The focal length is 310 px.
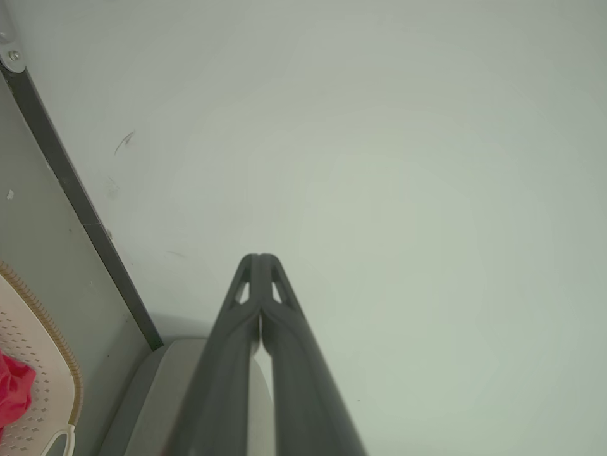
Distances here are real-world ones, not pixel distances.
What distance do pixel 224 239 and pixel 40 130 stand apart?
15.91 inches

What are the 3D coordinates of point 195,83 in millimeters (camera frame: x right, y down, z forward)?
(-174, -235, 481)

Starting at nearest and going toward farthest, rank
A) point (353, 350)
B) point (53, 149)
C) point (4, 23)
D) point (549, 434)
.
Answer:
1. point (4, 23)
2. point (53, 149)
3. point (353, 350)
4. point (549, 434)

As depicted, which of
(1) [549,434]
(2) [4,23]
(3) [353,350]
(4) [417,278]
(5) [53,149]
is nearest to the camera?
(2) [4,23]

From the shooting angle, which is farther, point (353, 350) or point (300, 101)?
point (353, 350)

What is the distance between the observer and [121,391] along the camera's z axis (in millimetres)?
706

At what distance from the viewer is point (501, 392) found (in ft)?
2.976

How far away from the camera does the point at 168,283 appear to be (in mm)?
716

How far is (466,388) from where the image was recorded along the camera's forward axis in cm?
90.0

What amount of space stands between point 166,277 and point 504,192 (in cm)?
71.2

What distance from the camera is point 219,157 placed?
549mm

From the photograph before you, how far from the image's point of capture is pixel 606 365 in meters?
0.846

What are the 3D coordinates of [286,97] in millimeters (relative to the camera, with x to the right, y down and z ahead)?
(-28, -211, 499)

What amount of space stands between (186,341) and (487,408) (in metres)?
0.867

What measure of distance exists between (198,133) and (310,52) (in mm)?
227

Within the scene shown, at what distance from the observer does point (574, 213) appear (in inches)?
24.27

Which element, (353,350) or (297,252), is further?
(353,350)

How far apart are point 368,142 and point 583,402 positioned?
39.54 inches

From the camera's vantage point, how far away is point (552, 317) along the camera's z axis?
0.756 m

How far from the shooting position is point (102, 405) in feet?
2.095

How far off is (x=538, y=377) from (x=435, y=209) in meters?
0.615

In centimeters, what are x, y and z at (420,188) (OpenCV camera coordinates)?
(21.0, -7.2, 59.0)

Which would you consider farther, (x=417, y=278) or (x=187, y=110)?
(x=417, y=278)
